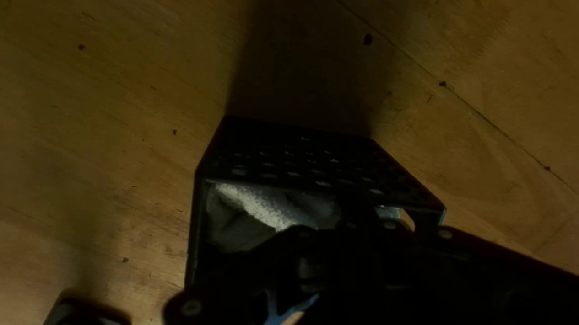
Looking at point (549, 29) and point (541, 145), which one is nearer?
point (549, 29)

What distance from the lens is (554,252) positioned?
0.37 metres

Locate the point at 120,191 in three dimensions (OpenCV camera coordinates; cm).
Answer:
(-15.4, 2.6, 30.7)

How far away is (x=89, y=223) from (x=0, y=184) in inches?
3.11

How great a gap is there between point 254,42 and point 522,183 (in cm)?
29.3

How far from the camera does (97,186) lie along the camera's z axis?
0.30 m

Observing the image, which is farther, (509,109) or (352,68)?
(509,109)

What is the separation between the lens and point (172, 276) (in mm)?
344

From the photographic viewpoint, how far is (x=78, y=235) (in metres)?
0.32

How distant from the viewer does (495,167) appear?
326mm

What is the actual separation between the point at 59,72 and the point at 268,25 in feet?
0.56

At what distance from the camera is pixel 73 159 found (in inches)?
11.54

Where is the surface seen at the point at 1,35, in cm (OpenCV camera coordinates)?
(-21.8, -9.6, 25.5)

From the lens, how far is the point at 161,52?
26.8cm

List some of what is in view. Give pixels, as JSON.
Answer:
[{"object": "white towel", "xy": [259, 205]}]

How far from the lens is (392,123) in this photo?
0.30 meters

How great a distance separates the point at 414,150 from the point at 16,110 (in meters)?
0.34

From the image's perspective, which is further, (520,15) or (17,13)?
(520,15)
